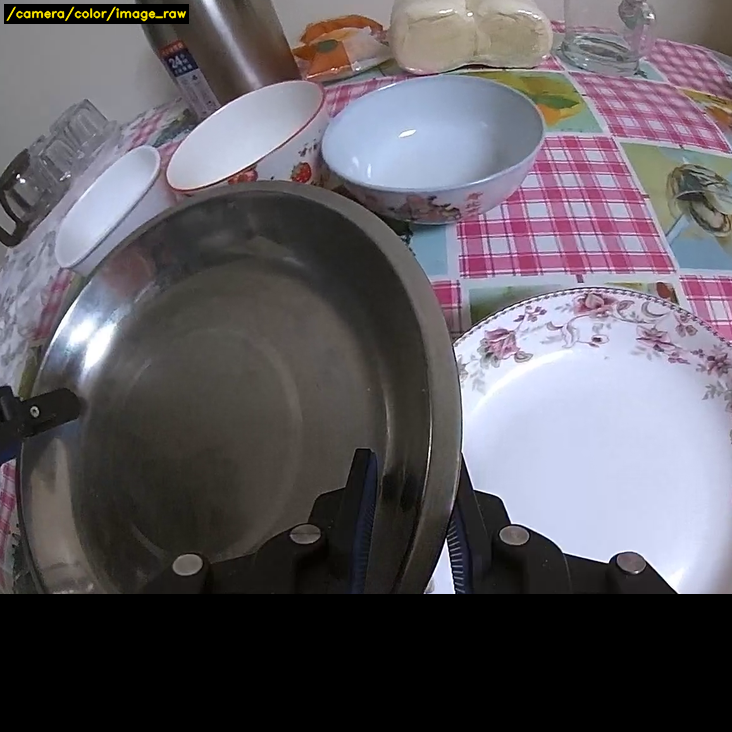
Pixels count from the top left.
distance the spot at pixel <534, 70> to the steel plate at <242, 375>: 14 inches
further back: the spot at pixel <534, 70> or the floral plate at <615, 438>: the spot at pixel <534, 70>
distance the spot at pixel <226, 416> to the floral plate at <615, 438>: 6 inches
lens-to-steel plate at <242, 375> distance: 6 inches
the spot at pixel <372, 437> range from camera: 5 inches
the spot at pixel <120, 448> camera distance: 6 inches
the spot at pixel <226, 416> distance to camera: 6 inches
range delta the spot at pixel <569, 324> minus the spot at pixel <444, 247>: -2 inches
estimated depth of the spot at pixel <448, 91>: 8 inches
